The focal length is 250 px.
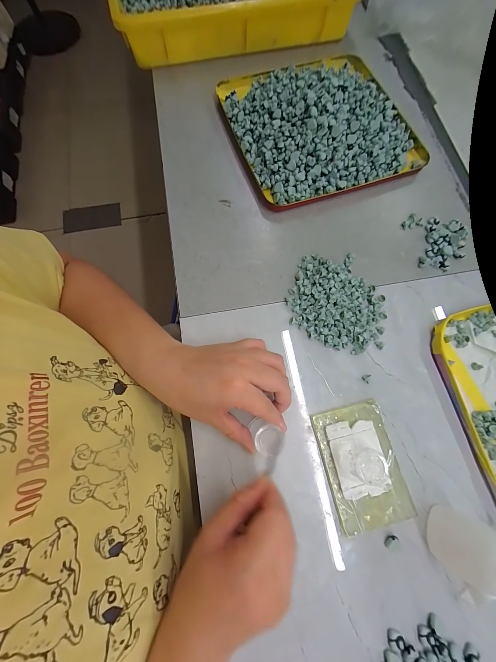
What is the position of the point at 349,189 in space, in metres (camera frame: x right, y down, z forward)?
(0.130, -0.182, 0.324)

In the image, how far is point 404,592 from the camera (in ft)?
0.713

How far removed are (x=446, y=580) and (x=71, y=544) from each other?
0.303m

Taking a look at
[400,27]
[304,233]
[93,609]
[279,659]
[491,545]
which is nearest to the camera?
[93,609]

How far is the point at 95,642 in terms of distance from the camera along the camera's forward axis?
143 millimetres

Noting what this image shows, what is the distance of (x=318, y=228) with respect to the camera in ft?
1.043

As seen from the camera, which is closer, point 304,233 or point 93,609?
point 93,609

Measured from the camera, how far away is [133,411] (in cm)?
21.6

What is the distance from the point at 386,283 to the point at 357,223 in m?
0.089

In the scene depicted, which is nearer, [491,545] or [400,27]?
[491,545]

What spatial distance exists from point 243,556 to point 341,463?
0.399 ft

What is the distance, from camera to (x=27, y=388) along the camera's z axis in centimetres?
16.5

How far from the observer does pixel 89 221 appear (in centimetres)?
129.9

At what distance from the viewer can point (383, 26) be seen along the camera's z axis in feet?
1.367

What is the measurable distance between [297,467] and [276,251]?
240 millimetres

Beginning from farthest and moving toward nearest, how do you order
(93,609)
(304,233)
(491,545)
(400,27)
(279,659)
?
(400,27), (304,233), (279,659), (491,545), (93,609)

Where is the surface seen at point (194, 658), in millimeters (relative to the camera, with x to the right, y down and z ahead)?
(-34, 206, 158)

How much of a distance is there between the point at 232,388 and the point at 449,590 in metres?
0.260

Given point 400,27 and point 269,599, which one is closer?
point 269,599

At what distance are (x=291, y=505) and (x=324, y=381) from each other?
122mm

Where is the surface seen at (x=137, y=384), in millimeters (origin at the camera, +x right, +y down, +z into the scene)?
(-104, 51, 236)

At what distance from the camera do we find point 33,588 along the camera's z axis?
13.5 centimetres

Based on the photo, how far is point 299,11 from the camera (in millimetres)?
356
